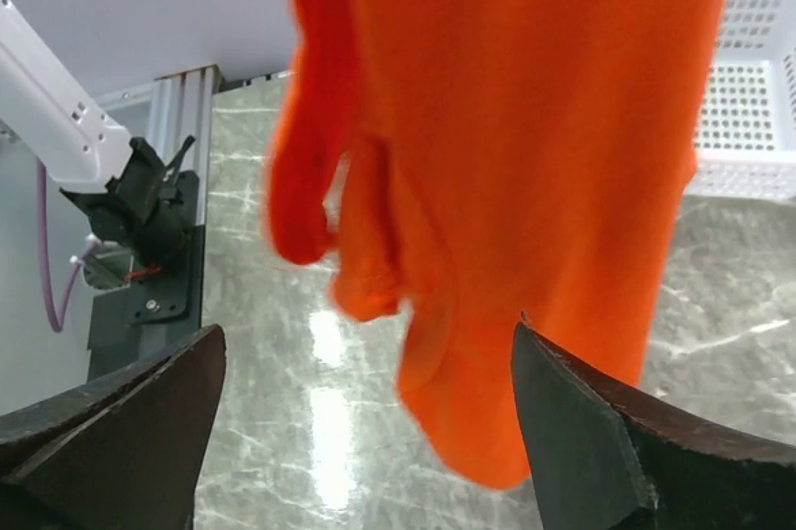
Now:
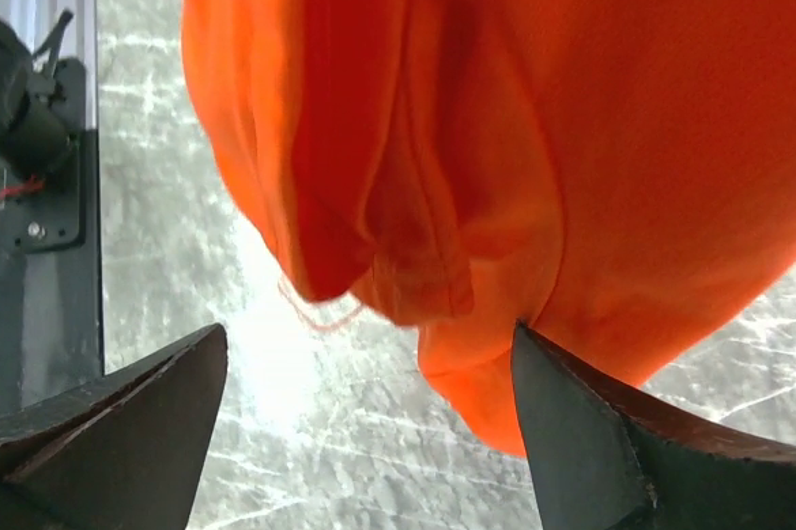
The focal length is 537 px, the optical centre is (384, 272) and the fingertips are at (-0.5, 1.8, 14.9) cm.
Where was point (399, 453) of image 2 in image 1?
[449, 506]
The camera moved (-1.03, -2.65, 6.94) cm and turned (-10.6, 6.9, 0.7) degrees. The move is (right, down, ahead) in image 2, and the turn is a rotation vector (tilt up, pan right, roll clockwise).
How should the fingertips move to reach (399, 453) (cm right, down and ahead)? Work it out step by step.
In image 1: (449, 506)
Lens distortion: small
Without the rotation = (449, 506) rotated by (10.6, -6.9, -0.7) degrees = (384, 394)
Parallax in y = 394 - 453 = -59 px
Pixels from centre = 394 - 272 = 122 px
Depth = (focal length * move down - pixels from centre * move ahead) / parallax = (537 * (-2.65) - 122 * 6.94) / (-59) = (-1423.05 - 846.68) / (-59) = -2269.73 / (-59) = 38.5 cm
Right of the camera = (x - centre x) * depth / focal length = (399 - 384) * 38.5 / 537 = 1.1 cm
Down from the camera = (y - centre y) * depth / focal length = (453 - 272) * 38.5 / 537 = 13.0 cm
Offset = (right, down, depth) - fingertips = (1.1, 13.0, 38.5) - (-0.5, 1.8, 14.9) = (1.6, 11.2, 23.6) cm
Between the fingers? no
